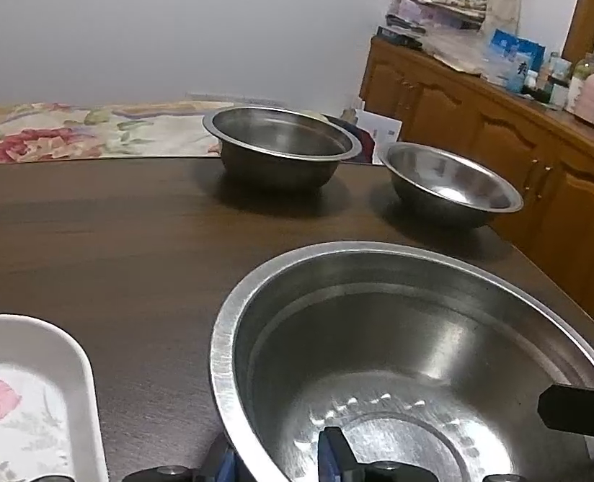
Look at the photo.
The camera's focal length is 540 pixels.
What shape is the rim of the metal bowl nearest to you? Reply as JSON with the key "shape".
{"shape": "round"}
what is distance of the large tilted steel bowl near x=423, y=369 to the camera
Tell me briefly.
I'd say 248 mm.
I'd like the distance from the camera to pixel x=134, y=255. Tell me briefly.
It's 316 mm away.
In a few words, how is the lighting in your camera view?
Indoor light, with bright reflections on metal
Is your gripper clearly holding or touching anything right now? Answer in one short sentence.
Dark gripper parts overlap the nearest steel bowl in view, but it isn't clear whether they are holding or touching it.
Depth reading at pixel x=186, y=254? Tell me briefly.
Roughly 329 mm.
